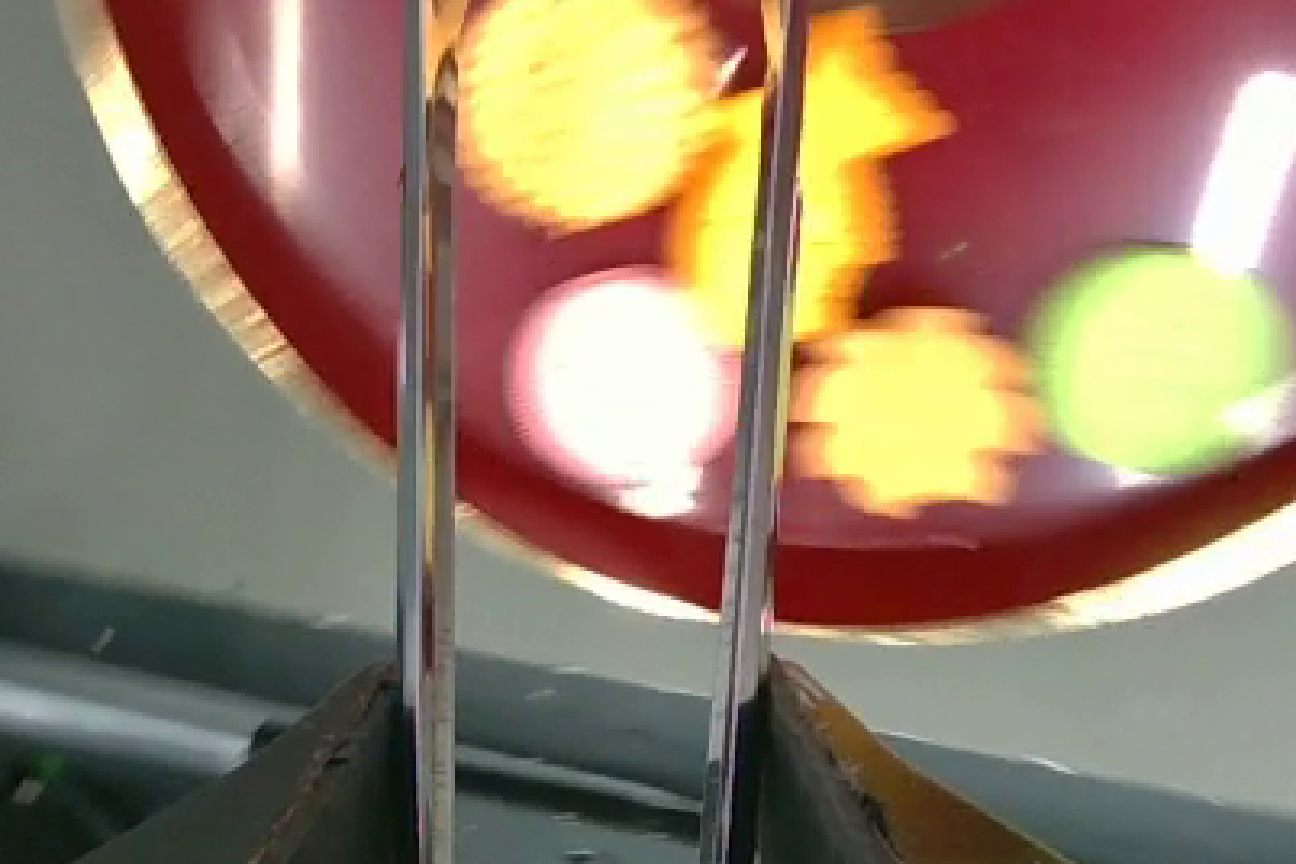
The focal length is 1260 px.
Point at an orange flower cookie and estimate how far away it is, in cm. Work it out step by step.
Location: (917, 411)
Edge pixels: (794, 412), (1039, 412)
Apparent size = 1039 - 794 = 245 px
Real size ≈ 4.7 cm
Depth = focal length · real size / apparent size = 1260 · 4.7 / 245 = 24.2 cm
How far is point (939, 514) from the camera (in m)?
0.262
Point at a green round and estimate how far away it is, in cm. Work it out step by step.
Location: (1152, 340)
Edge pixels: (1035, 314), (1249, 395)
Apparent size = √((1249 - 1035)² + (395 - 314)²) = 229 px
Real size ≈ 4.3 cm
Depth = focal length · real size / apparent size = 1260 · 4.3 / 229 = 23.7 cm
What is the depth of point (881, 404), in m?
0.248
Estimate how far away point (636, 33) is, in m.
0.232
